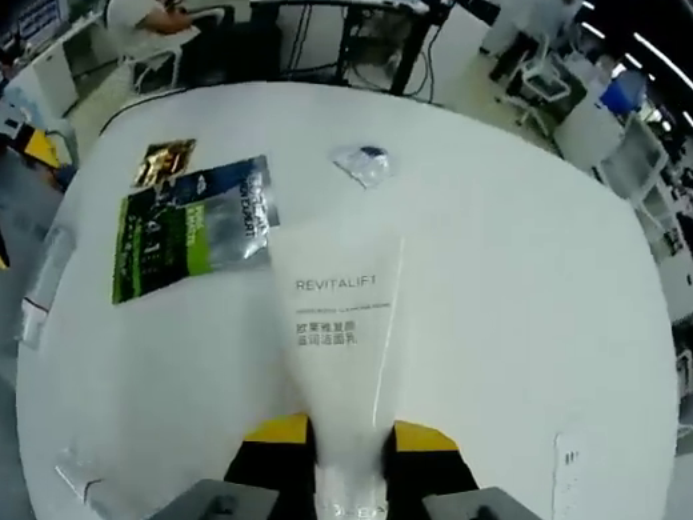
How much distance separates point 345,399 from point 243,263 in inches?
5.69

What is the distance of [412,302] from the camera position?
21.9 cm

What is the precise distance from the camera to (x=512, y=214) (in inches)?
11.58

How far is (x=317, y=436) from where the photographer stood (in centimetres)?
8.9

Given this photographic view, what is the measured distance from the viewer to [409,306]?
217mm

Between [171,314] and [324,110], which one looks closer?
[171,314]

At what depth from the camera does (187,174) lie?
237 millimetres

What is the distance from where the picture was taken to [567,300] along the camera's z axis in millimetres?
258

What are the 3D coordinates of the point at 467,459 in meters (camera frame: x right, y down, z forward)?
(0.097, 0.155, 0.167)

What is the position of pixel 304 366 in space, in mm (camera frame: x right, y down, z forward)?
(-16, 39, 98)

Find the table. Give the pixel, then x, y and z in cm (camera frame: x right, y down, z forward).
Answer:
[531,316], at (18.6, 5.2, 23.7)

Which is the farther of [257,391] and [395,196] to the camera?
[395,196]

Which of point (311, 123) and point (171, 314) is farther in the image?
point (311, 123)

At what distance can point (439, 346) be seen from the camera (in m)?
0.207

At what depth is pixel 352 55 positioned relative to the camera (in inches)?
55.33

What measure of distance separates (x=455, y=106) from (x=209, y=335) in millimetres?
2189

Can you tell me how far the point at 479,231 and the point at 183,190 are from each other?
0.958 ft

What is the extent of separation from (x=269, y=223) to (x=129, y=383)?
0.563 ft
